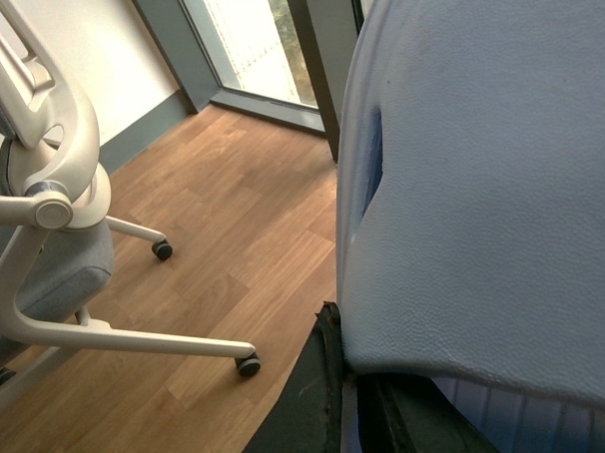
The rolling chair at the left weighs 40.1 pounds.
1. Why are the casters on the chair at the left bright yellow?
They aren't yellow; they're black.
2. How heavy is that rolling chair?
40.1 pounds
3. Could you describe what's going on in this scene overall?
A pale-framed rolling chair with a grey seat stands on a brown wood-look floor, near a white wall and a tall window. A large light blue, leathery-looking object fills the right side of the view, with dark gripper parts below it.
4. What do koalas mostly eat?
Eucalyptus leaves
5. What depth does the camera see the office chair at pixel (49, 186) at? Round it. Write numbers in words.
Forty-five centimetres.
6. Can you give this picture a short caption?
Rolling chair on a wood-look floor
